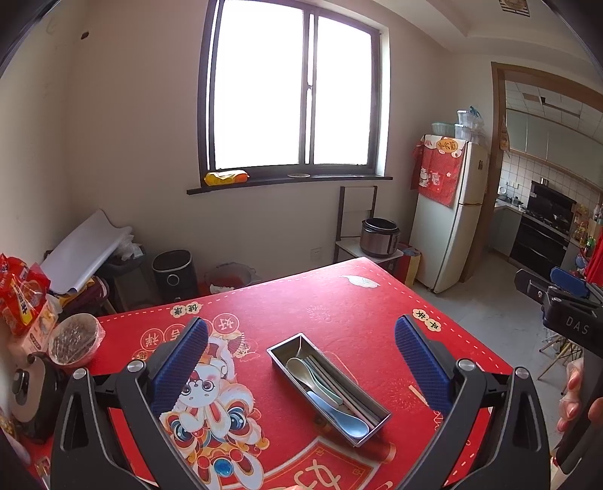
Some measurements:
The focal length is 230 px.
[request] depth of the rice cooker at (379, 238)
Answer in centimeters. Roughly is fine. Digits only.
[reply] 147
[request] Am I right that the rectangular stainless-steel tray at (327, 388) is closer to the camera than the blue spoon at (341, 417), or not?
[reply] no
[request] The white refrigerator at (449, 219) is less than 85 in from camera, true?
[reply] yes
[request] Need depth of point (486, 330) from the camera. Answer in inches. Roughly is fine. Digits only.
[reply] 54
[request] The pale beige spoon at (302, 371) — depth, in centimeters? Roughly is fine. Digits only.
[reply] 44
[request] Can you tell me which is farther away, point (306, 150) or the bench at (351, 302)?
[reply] point (306, 150)
